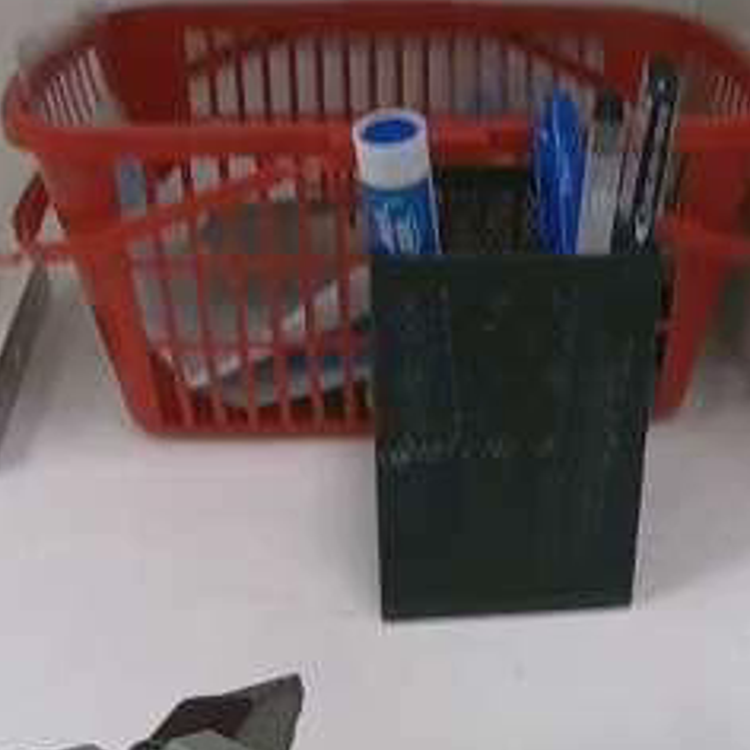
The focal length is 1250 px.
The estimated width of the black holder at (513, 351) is 7 centimetres.
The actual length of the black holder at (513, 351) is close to 13 centimetres.
